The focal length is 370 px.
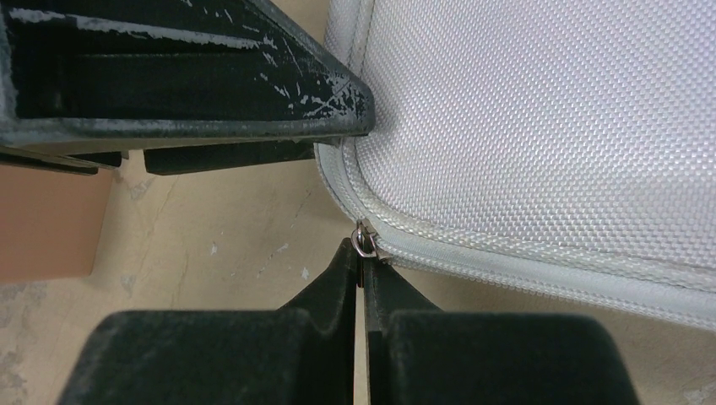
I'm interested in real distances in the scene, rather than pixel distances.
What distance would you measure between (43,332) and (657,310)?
1.341 ft

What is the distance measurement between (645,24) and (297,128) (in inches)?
3.71

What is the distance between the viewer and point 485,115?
4.15 inches

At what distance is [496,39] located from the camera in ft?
0.352

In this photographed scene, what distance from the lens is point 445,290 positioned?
18.8cm

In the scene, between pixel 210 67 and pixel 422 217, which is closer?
pixel 210 67

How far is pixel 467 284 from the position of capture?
184mm

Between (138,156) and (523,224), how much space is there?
0.931 feet

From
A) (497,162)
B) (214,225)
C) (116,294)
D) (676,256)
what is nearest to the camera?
(676,256)

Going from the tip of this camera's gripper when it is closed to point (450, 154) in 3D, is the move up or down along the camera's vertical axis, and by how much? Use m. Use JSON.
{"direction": "up", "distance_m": 0.031}

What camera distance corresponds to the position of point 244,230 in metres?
0.236

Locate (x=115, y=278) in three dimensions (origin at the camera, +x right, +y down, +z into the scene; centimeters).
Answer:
(-19.0, 5.3, 27.6)

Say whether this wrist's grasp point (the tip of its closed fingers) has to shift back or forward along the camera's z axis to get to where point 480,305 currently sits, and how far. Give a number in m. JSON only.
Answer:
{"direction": "forward", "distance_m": 0.031}

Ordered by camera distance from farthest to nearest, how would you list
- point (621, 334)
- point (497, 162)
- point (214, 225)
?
point (214, 225) > point (621, 334) > point (497, 162)

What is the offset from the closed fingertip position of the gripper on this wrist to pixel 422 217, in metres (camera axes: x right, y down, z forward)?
(0.019, -0.013, -0.040)

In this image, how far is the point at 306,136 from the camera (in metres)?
0.099

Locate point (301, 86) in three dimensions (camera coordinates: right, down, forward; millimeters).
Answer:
(-17, -32, 96)

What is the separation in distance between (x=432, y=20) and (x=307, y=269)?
0.492 feet

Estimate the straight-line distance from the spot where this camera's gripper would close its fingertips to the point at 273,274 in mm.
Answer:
97

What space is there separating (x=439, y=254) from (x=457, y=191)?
0.061 feet

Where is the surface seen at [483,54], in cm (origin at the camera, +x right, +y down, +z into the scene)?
(3.5, -4.6, 10.8)

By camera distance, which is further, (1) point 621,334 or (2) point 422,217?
(1) point 621,334

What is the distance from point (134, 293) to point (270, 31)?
25.2cm

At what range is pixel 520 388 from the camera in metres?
0.030

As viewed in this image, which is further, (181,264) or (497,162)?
(181,264)

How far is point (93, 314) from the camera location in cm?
28.2

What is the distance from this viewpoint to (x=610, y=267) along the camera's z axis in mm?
86
